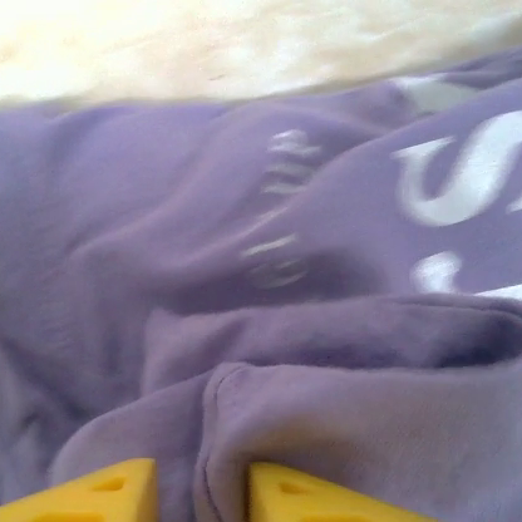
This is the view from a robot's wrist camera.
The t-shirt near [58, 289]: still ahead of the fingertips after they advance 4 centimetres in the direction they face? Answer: yes
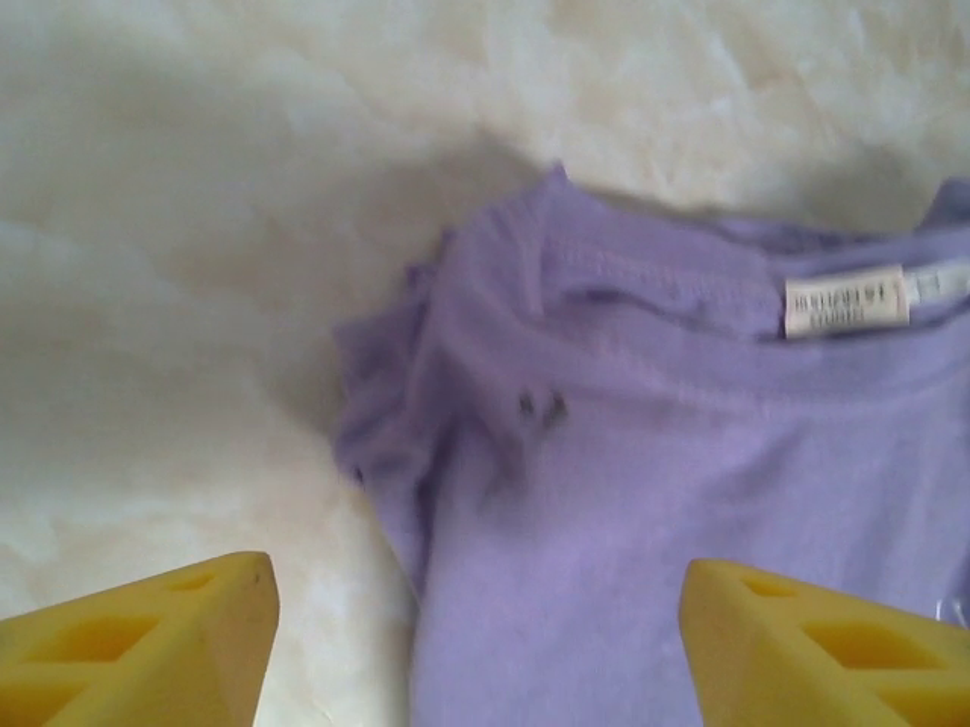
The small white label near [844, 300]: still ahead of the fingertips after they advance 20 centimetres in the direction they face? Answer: no
